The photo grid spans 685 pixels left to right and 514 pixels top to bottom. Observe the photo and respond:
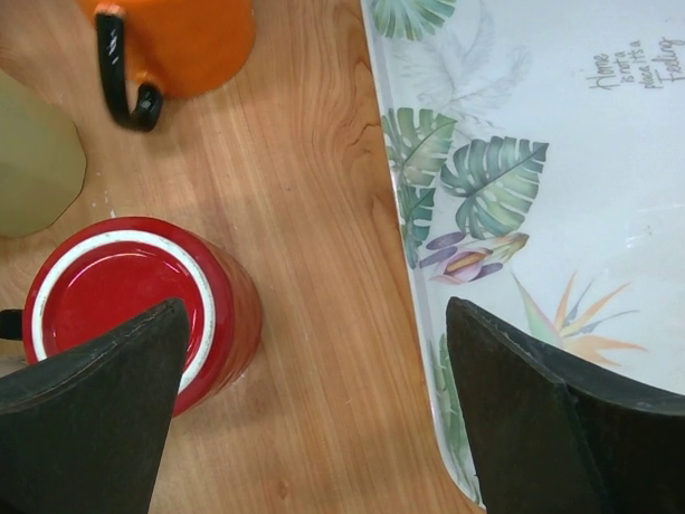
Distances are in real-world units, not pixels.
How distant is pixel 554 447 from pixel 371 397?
0.613 ft

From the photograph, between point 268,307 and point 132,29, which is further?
point 268,307

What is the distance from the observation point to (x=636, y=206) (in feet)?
0.920

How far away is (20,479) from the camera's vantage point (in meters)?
0.066

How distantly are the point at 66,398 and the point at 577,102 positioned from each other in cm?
30.0

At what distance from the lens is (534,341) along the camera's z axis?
0.109 meters

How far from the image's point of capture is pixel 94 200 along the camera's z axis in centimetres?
26.5

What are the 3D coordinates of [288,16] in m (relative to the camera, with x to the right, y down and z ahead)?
(-0.033, -0.146, 0.288)

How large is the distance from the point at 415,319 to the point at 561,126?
14.1 centimetres

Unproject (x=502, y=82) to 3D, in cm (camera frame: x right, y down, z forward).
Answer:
(9.3, -10.3, 28.4)

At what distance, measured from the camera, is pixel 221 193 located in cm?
27.1

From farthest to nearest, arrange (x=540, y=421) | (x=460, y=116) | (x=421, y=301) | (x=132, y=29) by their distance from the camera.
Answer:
(x=460, y=116)
(x=421, y=301)
(x=132, y=29)
(x=540, y=421)

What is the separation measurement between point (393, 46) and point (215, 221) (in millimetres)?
147

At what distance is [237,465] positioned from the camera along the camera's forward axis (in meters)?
0.254

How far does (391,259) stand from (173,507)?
178 mm

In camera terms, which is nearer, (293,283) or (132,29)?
(132,29)

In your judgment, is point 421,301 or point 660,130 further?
point 660,130

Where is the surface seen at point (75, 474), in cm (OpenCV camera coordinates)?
(-4.7, 3.8, 8.1)

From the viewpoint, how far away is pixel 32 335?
172 millimetres

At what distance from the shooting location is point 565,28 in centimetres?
29.1

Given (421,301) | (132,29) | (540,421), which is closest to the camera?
(540,421)

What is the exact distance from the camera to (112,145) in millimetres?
270

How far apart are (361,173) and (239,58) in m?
0.096
